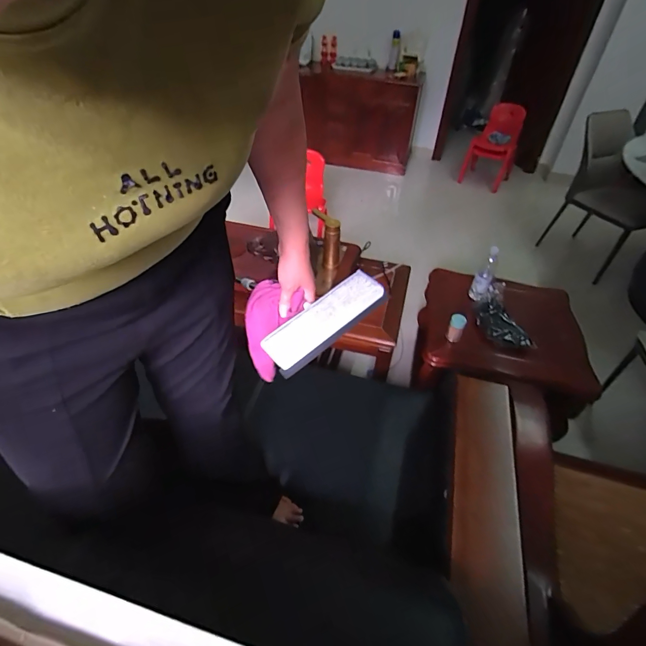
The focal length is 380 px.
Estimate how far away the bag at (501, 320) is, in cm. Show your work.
Opposite edges: (483, 300), (526, 349)
Physical span ≈ 23.9 cm
Span in the image = √((526 − 483)² + (349 − 300)²) = 65 px
Depth = focal length × physical span ÷ span in the image = 380 × 23.9 ÷ 65 = 139.7 cm
